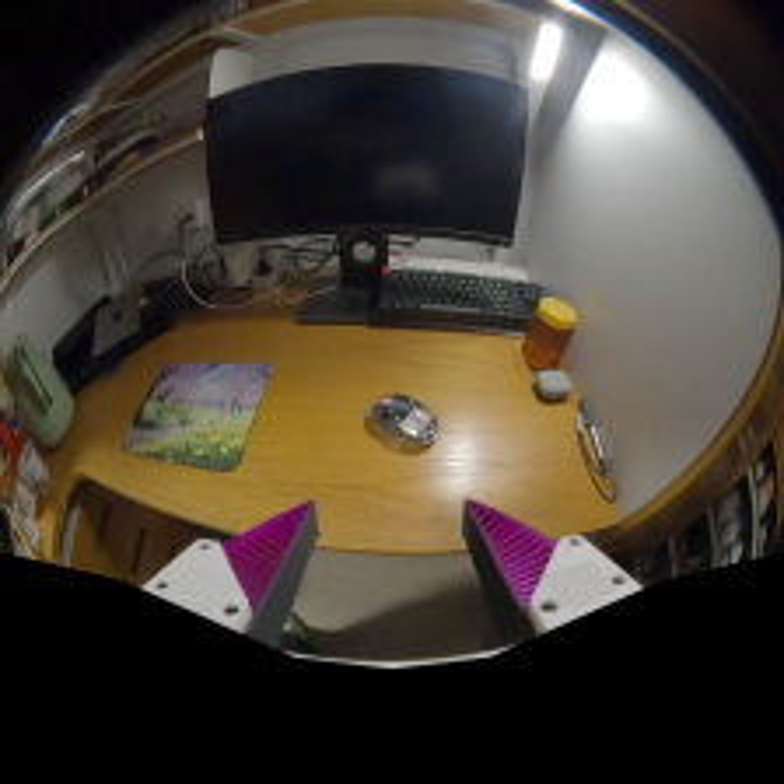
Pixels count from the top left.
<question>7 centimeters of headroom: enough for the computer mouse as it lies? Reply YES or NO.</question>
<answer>YES</answer>
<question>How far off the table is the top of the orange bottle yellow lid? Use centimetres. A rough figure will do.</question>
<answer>Its top is 12 centimeters up.</answer>
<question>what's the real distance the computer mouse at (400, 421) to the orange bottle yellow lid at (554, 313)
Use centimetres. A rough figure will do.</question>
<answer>roughly 32 centimeters</answer>
